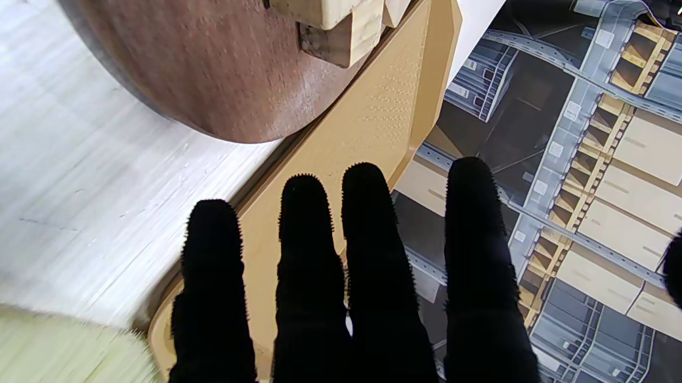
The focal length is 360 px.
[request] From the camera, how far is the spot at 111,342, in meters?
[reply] Maybe 0.161 m.
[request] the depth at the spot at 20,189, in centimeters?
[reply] 10.5 cm, roughly.
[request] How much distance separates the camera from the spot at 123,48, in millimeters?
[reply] The depth is 99 mm.
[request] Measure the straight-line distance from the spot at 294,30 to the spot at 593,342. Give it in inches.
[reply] Just about 23.7 in.
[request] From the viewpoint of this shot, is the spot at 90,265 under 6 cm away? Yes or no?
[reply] no
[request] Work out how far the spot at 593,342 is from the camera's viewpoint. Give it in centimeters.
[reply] The camera is 52.3 cm from the spot at 593,342.
